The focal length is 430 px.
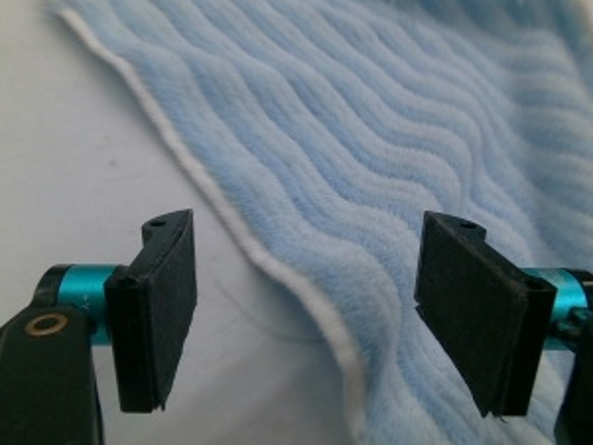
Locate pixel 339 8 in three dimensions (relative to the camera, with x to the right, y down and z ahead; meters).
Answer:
(0.025, -0.124, 0.250)

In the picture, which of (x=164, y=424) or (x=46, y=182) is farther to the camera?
(x=46, y=182)

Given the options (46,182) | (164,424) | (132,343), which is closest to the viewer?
(132,343)

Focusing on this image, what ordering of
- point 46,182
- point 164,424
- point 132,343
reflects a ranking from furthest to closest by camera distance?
point 46,182
point 164,424
point 132,343

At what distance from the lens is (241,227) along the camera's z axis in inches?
5.78

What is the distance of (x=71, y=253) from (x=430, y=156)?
0.15m

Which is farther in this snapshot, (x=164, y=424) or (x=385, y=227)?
(x=385, y=227)

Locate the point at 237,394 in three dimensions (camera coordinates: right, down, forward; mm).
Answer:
(-16, 47, 116)

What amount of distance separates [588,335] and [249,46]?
0.615ft

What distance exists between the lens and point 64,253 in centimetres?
12.5

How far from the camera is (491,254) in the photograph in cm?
8.3

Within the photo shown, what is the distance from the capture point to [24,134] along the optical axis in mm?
145

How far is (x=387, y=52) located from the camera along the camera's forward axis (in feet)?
0.77

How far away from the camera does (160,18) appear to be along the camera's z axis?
0.20m

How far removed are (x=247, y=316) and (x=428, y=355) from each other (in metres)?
0.06

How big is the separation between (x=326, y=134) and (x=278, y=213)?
0.05 m

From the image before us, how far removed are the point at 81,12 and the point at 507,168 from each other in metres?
0.21

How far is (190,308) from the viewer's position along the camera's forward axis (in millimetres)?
89

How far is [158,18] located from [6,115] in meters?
0.09

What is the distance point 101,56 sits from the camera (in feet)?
0.58

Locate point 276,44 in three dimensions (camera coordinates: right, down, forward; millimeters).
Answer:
(-10, -89, 214)

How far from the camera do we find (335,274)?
0.15 m

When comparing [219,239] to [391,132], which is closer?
[219,239]
